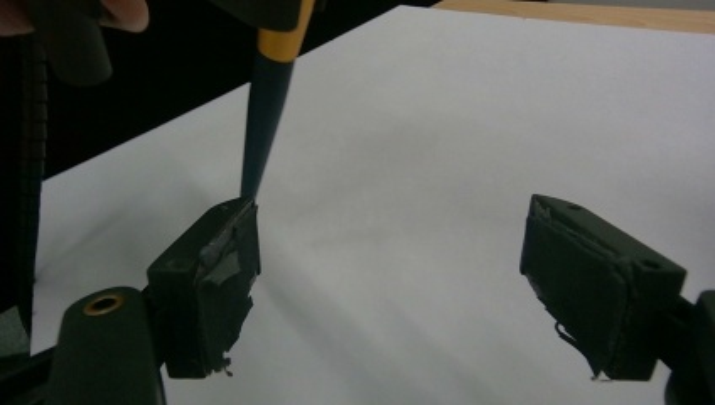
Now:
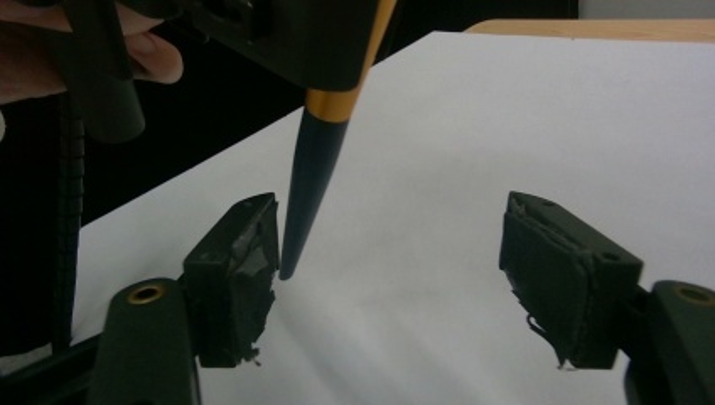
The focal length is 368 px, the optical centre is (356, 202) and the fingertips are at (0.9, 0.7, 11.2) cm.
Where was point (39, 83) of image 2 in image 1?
[7, 22]
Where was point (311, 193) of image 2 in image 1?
[263, 135]
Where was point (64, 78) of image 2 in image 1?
[33, 18]
